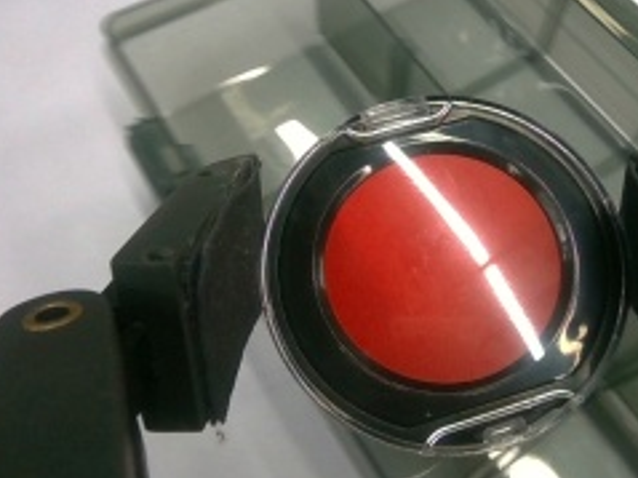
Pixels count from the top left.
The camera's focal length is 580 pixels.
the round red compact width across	0.054 metres
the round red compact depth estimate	0.087 metres
